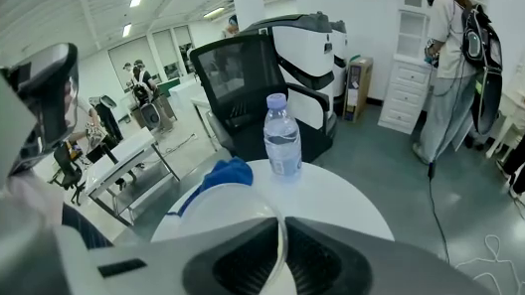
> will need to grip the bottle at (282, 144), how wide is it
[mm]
Something like 60 millimetres.
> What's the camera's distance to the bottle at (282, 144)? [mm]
It's roughly 261 millimetres from the lens.
